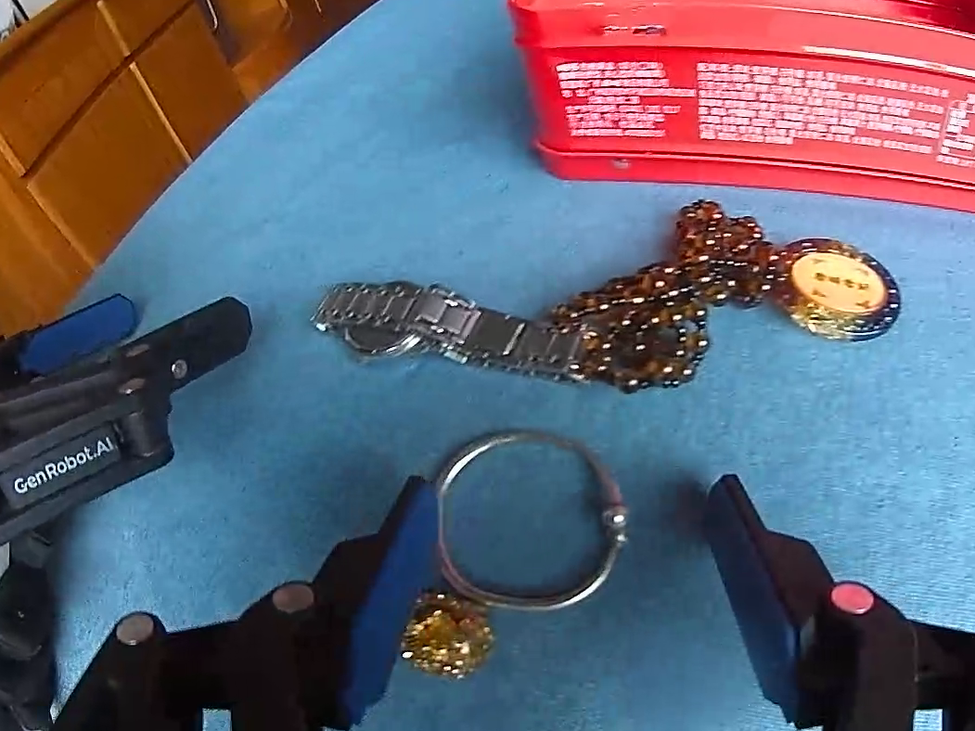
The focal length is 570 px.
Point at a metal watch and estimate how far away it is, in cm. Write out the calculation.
Pixel: (393, 316)
Endpoints: (447, 357), (455, 294)
Size in pixels = sqrt((455 - 447)**2 + (357 - 294)**2) = 64 px
Real size ~ 1.9 cm
Depth = focal length * real size / size in pixels = 570 * 1.9 / 64 = 16.9 cm
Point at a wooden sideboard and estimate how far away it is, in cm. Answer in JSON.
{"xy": [125, 103], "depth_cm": 69.5}
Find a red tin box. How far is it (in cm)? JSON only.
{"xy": [775, 40], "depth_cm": 13.9}
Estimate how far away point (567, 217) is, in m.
0.19
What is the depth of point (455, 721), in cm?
10.4
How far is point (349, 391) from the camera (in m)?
0.16
